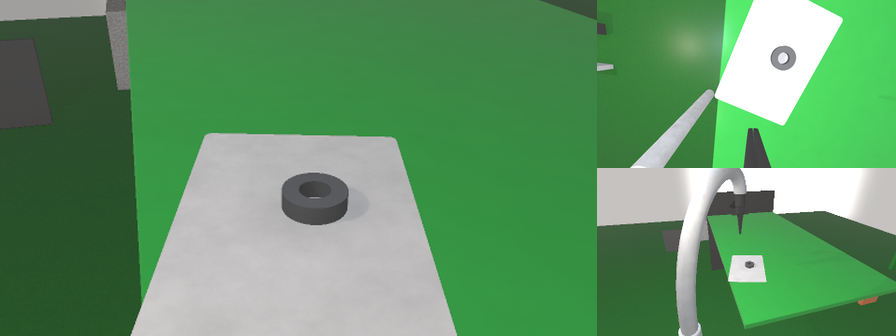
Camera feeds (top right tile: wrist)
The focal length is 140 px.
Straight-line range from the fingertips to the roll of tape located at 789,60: 0.280 meters.
